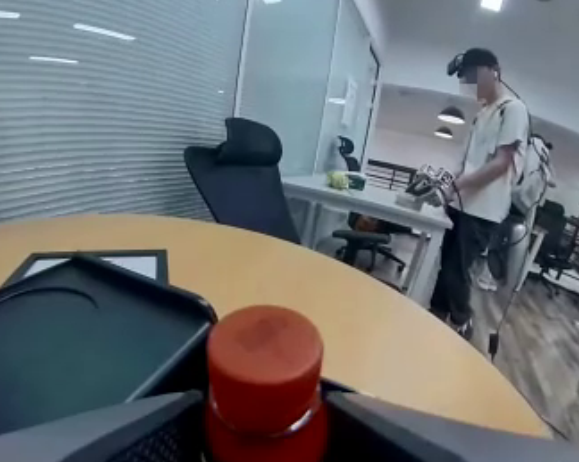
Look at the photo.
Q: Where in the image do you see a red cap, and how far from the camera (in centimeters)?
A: (265, 391), 5.4 cm
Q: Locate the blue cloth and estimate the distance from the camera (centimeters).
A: This photo doesn't show any blue cloth.
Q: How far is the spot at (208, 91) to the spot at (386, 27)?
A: 373.1 cm.
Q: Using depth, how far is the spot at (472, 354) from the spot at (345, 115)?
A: 277.6 cm.
